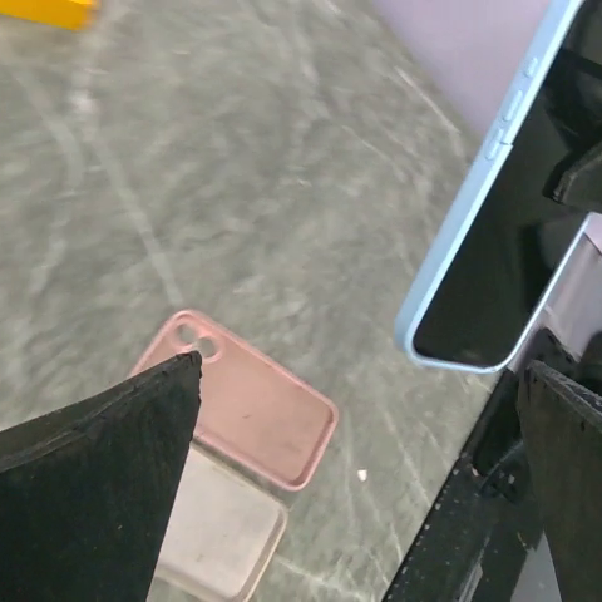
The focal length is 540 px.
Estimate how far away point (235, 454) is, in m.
0.39
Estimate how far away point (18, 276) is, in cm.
34.8
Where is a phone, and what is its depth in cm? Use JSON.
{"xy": [583, 87], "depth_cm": 19.7}
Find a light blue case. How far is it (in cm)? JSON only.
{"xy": [424, 289], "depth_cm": 20.3}
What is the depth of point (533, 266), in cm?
23.1
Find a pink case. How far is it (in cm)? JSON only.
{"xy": [266, 419], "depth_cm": 41.1}
